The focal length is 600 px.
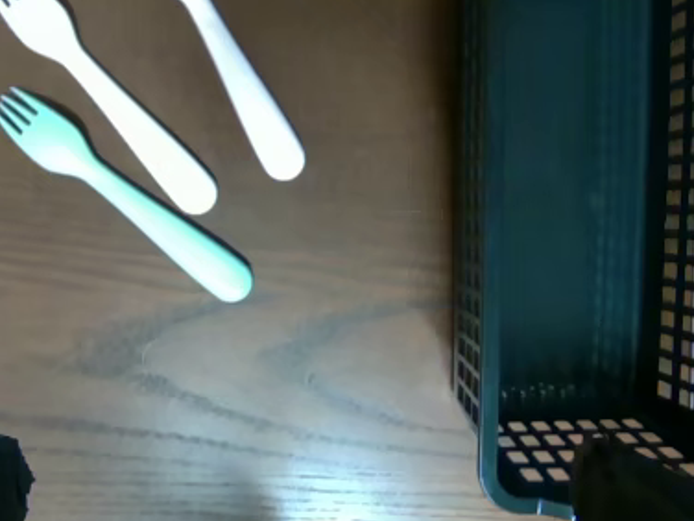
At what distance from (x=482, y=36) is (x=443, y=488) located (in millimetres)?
233

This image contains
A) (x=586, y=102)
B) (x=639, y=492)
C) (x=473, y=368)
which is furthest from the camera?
(x=586, y=102)

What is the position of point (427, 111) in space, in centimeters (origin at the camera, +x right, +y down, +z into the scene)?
(4.1, -7.7, 31.6)

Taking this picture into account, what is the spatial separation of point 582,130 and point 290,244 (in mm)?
164

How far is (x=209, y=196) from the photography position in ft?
0.993

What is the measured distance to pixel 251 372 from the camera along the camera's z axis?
1.038ft

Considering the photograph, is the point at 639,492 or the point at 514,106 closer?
the point at 639,492

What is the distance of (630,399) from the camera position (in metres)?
0.338

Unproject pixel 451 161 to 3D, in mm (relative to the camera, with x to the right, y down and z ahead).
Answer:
(54, -52, 320)

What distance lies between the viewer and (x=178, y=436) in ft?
1.031

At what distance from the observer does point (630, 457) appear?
0.086 m

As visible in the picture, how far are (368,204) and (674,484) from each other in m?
0.248

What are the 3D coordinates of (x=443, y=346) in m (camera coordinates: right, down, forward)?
(0.051, 0.046, 0.328)

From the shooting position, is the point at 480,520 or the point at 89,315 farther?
the point at 480,520

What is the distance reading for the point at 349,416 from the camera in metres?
0.325

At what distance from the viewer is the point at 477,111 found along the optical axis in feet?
0.866

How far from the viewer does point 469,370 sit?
0.957 ft

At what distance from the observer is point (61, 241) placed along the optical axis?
298 millimetres

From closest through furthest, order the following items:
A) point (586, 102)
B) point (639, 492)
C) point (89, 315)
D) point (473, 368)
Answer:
point (639, 492) < point (473, 368) < point (89, 315) < point (586, 102)

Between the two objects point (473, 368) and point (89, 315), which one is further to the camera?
point (89, 315)

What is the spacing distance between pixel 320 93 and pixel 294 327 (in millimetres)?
123

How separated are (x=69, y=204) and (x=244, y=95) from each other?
106 millimetres

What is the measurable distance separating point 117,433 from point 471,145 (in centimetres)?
23.2
